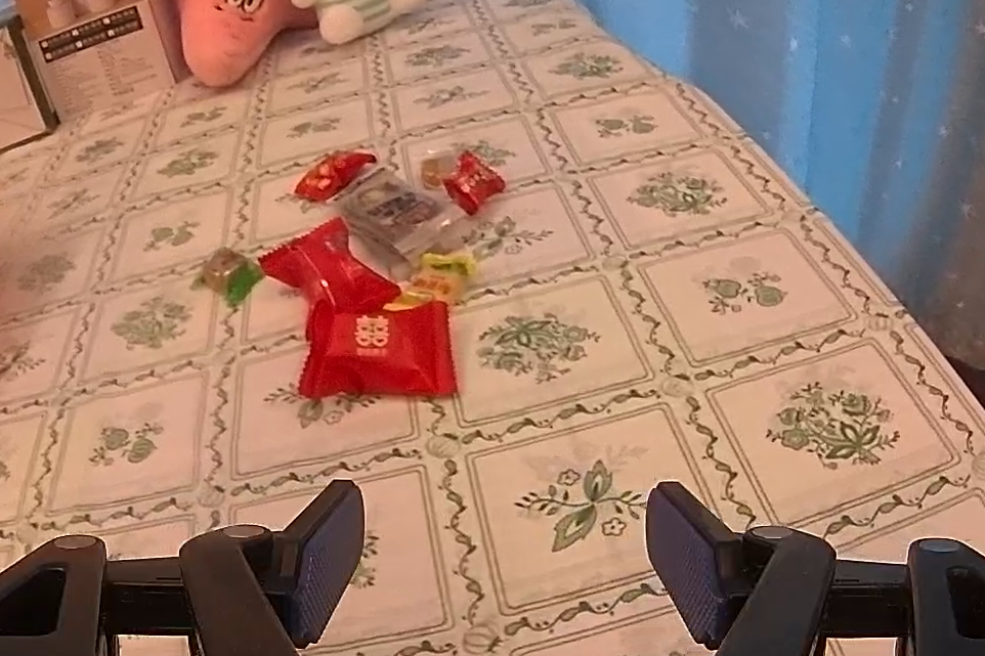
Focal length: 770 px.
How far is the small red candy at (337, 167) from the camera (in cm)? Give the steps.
Actual size ~ 4.4 cm
Edge pixels: (304, 197), (356, 152)
Size in the image = sqrt((356 - 304)**2 + (197 - 152)**2) = 69 px
Distance from the camera = focal length * actual size / size in the image = 770 * 4.4 / 69 = 49.1 cm
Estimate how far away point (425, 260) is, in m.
0.387
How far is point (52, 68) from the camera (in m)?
0.619
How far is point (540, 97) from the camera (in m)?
0.515
